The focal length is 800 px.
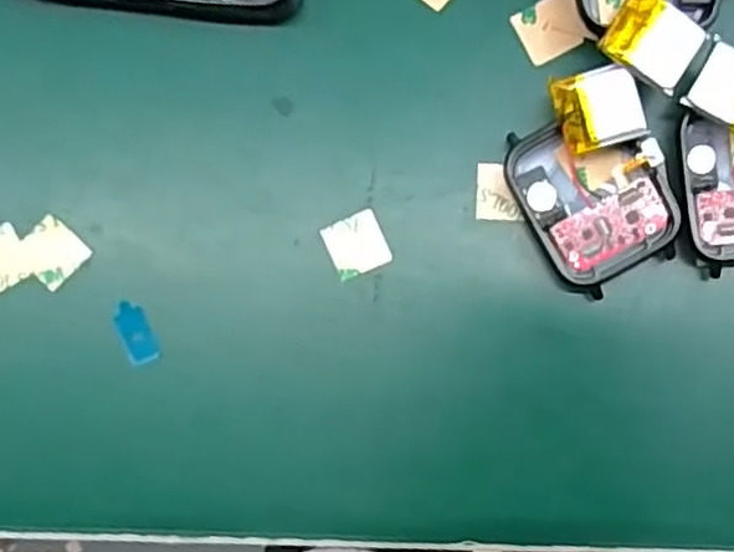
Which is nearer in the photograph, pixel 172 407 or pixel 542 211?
pixel 542 211

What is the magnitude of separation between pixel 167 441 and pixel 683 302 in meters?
0.149

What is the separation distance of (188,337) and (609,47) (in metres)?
0.136

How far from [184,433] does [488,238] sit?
0.329 feet

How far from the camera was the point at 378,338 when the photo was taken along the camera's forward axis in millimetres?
227

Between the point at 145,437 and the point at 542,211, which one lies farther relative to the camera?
the point at 145,437

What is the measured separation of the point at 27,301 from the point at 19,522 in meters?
0.060

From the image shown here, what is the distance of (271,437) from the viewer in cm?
23.1

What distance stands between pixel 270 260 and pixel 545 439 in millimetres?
91

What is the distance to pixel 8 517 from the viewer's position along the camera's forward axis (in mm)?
236

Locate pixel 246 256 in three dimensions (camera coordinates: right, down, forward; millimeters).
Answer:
(-31, -5, 232)

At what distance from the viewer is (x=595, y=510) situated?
0.214m

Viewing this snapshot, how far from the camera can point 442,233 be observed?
0.736 ft

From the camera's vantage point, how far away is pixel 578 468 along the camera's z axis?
0.216m

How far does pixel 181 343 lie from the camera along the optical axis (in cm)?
23.6

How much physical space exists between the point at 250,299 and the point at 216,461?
0.046 m

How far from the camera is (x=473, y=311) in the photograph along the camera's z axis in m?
0.224

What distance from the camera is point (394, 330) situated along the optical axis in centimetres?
22.7

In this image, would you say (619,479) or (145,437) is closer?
(619,479)

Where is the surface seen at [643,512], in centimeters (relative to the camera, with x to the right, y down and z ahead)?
(7.8, 6.7, 21.1)

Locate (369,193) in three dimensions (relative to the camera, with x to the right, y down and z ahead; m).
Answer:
(0.002, -0.022, 0.228)
